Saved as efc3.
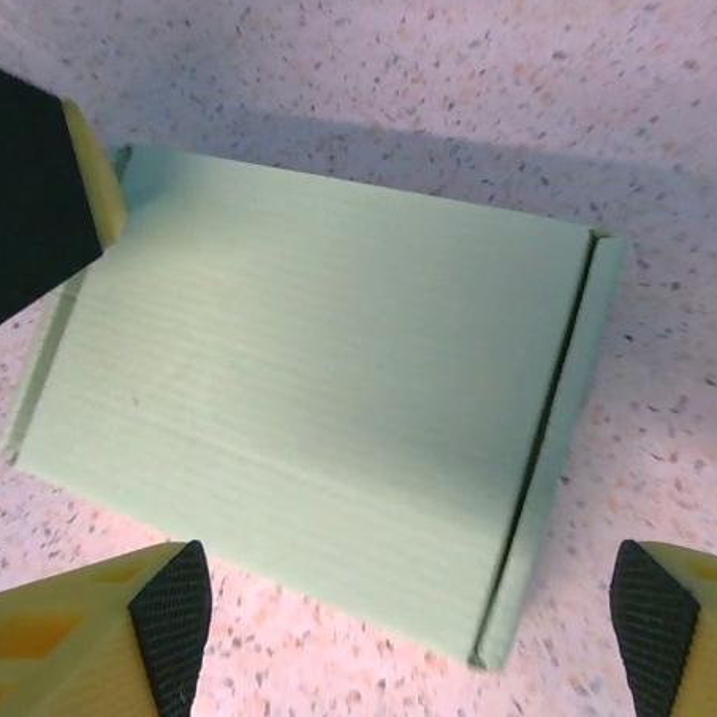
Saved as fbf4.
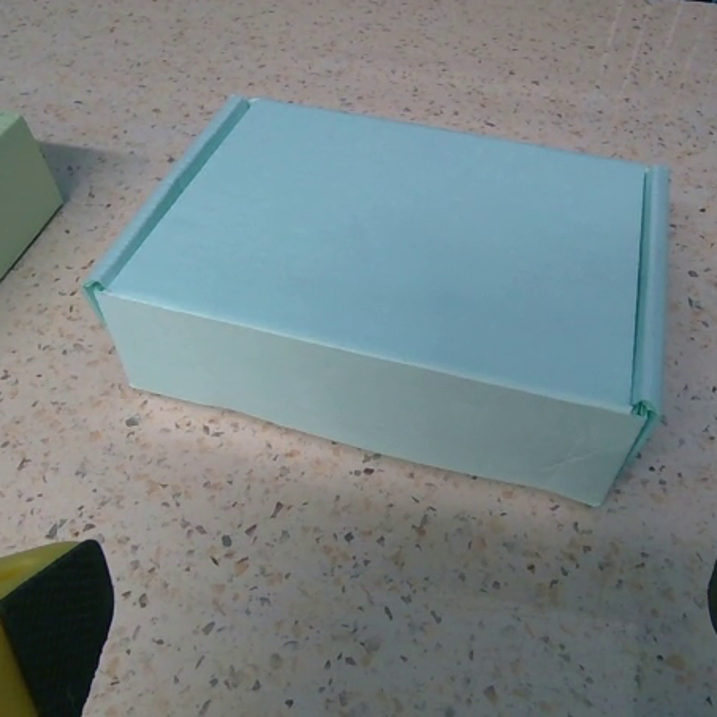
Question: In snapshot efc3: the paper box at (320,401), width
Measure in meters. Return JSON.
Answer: {"estimate_m": 0.102}

